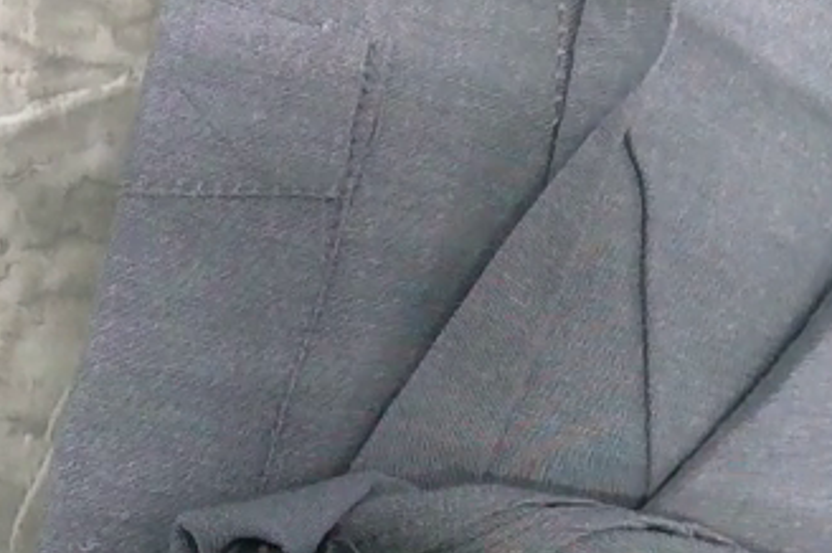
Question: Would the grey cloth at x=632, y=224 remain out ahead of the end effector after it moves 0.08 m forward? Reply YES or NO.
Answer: NO.

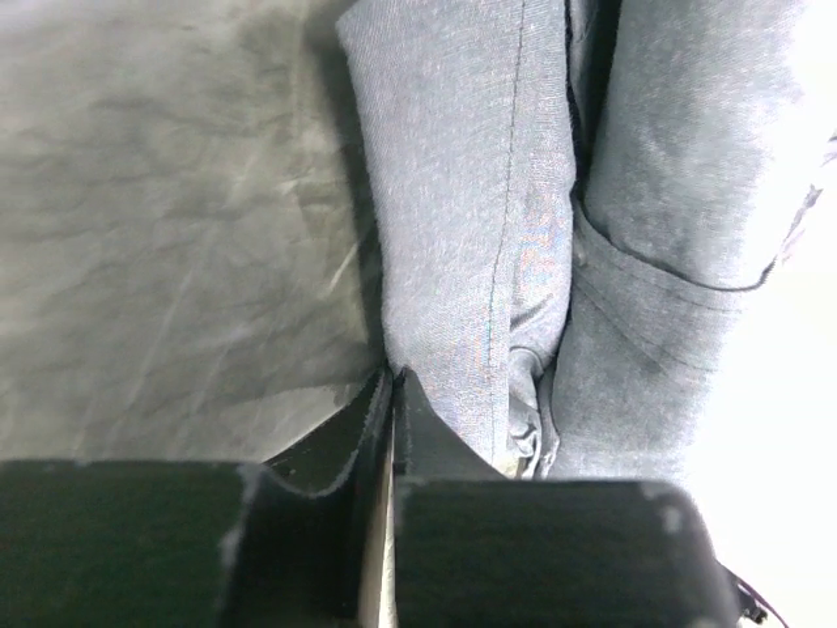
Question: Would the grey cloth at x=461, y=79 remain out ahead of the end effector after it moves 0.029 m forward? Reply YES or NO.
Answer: NO.

